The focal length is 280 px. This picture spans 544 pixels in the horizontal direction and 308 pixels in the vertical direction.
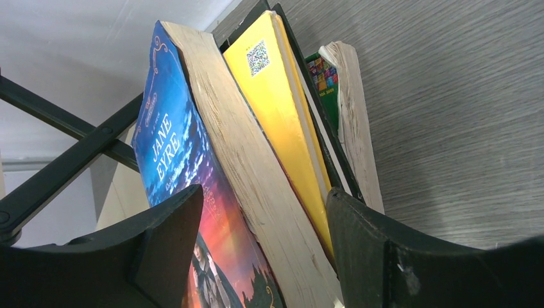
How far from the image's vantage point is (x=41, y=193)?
9.64 inches

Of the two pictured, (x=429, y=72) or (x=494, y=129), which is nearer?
(x=494, y=129)

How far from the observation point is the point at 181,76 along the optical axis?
0.582 ft

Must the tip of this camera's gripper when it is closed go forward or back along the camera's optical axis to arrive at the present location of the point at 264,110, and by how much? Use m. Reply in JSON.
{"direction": "forward", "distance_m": 0.026}

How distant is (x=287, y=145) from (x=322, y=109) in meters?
0.037

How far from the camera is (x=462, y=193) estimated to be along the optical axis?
0.619 feet

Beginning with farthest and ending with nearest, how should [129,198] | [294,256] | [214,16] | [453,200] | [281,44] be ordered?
[129,198] > [214,16] > [453,200] > [281,44] > [294,256]

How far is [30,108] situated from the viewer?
318 mm

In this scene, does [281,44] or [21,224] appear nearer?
[281,44]

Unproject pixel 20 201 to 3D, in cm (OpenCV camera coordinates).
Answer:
(-20.9, 3.7, 23.1)

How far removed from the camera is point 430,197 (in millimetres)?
202

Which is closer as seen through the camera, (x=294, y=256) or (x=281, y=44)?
(x=294, y=256)

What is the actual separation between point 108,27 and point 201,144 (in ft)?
1.019

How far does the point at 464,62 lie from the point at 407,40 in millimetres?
44

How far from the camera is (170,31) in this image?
192 mm

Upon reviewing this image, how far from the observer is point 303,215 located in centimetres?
15.0

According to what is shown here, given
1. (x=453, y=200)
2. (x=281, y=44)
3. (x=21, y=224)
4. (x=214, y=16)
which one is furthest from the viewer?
(x=214, y=16)

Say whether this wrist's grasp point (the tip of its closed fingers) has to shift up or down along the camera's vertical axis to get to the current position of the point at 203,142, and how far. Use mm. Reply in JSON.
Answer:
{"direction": "up", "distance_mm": 27}

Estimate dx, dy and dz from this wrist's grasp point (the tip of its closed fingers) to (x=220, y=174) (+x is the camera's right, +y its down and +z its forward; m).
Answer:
(-0.023, -0.009, 0.000)

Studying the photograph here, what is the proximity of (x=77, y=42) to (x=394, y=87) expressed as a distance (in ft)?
1.339

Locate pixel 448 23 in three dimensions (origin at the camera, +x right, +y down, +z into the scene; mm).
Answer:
(125, -93, 191)

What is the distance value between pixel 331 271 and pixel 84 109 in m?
0.605

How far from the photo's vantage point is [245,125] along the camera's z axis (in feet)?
0.562

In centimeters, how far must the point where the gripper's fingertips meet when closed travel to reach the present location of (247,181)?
1.0

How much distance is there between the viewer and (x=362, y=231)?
93mm

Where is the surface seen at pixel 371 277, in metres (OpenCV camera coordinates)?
(0.032, 0.038, 0.086)

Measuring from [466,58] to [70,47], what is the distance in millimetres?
463
